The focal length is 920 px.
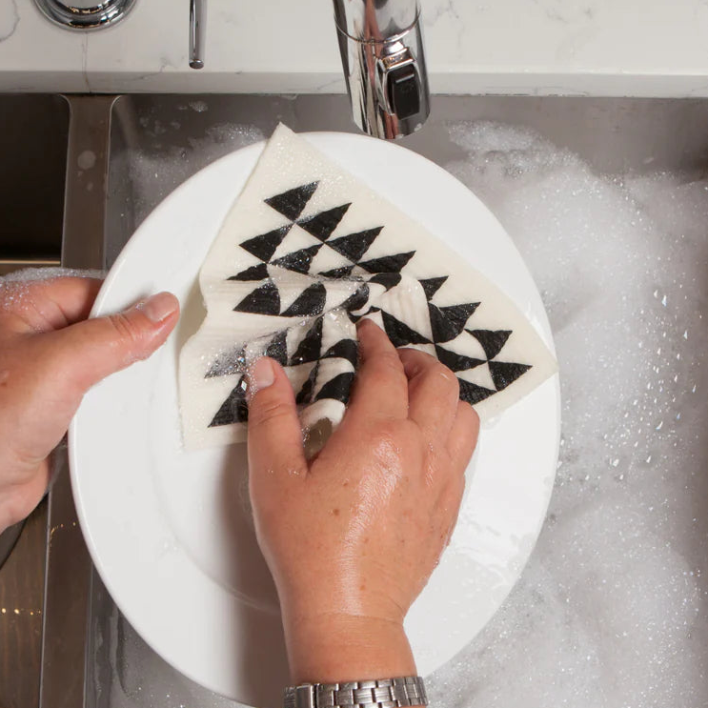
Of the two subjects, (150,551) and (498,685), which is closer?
(150,551)

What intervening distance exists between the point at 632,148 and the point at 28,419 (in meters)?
0.51

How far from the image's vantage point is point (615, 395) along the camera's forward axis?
73 centimetres

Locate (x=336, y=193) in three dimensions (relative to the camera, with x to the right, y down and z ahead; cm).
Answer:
(-1, -10, 59)

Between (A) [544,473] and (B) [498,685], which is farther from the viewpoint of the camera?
(B) [498,685]

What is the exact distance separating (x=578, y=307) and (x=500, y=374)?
0.20 meters

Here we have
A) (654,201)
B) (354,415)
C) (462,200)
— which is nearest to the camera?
(354,415)

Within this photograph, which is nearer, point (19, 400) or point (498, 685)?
point (19, 400)

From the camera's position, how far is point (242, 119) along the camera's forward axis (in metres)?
0.73

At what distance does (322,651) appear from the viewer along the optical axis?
45 cm

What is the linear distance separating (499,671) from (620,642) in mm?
94

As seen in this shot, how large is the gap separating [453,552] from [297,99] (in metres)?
0.37

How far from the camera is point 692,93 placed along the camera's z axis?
70 cm

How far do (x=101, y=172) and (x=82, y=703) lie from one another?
1.23 feet

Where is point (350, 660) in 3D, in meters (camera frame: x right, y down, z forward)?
(0.00, 0.15, 0.44)

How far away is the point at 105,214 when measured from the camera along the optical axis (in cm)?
68

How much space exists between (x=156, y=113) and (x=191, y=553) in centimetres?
36

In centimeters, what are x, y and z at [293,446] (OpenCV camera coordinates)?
(-3, 5, 49)

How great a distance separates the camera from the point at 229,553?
546 mm

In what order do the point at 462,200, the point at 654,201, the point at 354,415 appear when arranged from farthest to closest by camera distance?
the point at 654,201 → the point at 462,200 → the point at 354,415

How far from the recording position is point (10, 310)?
0.54m

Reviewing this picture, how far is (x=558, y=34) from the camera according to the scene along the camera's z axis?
67 centimetres

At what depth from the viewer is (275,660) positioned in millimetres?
531
